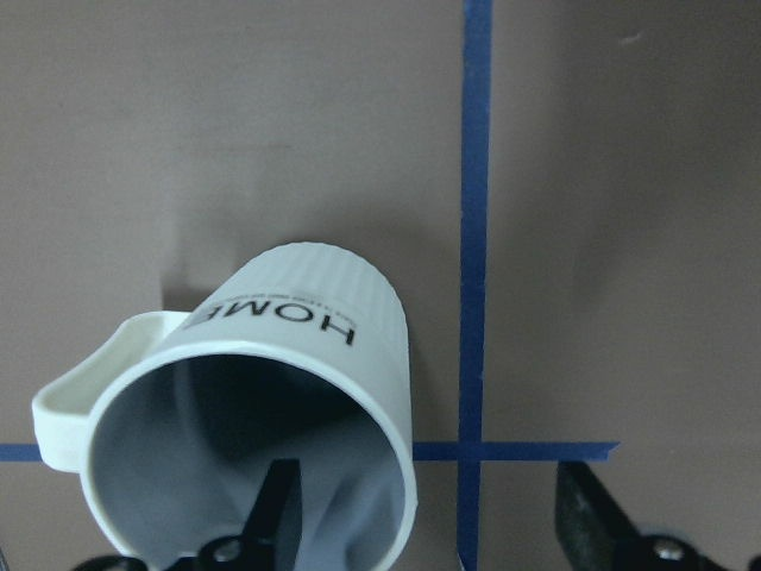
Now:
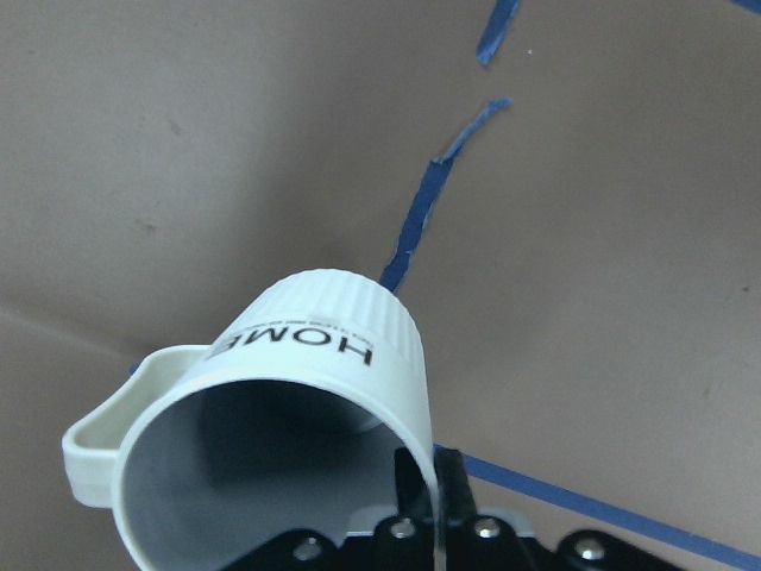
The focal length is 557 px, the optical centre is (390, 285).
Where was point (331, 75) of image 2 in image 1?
out of view
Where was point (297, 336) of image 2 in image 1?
moved
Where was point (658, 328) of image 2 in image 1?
out of view
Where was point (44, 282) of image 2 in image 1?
[671, 358]
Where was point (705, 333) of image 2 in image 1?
out of view
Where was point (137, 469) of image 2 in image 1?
moved
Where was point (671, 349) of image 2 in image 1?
out of view
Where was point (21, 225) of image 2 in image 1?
[644, 311]
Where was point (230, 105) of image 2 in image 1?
out of view
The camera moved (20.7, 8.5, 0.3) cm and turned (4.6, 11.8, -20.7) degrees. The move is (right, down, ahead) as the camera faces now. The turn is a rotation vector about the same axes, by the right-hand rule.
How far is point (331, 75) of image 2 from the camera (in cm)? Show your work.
In image 1: out of view, so can't triangulate
Estimated depth ≈ 23.1 cm
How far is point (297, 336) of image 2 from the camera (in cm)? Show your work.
In image 1: it moved, so can't triangulate
Estimated depth ≈ 14.3 cm
